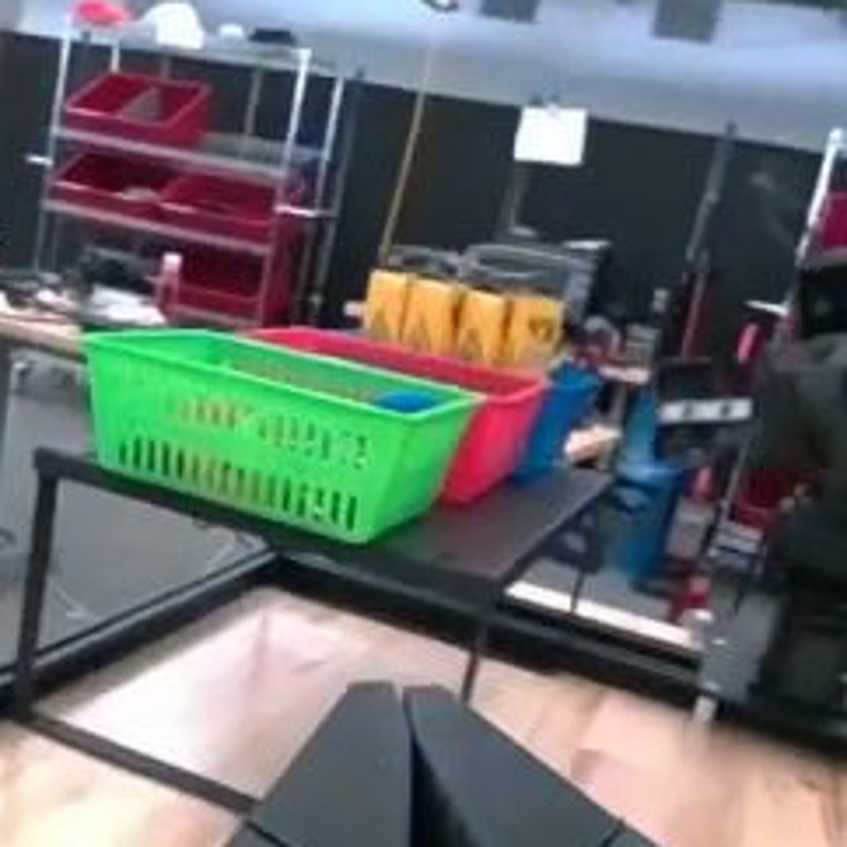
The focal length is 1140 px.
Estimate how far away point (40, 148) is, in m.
4.977
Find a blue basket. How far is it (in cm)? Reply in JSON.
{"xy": [575, 383], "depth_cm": 67.7}
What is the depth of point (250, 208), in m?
4.952
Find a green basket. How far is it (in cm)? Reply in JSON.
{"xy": [246, 421], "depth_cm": 45.2}
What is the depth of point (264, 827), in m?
0.075
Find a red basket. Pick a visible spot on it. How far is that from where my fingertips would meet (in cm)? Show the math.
Where the fingertips would meet: at (404, 747), depth: about 11.0 cm
Red basket: at (145, 106), depth: about 493.5 cm
Forward = object depth - fingertip depth = 493.5 - 11.0 = 482.5 cm
Right of the fingertips: about -68.4 cm
Down from the fingertips: about -195.0 cm
Distance = sqrt(forward^2 + right^2 + down^2) = sqrt(482.5^2 + (-68.4)^2 + (-195.0)^2) = 524.9 cm
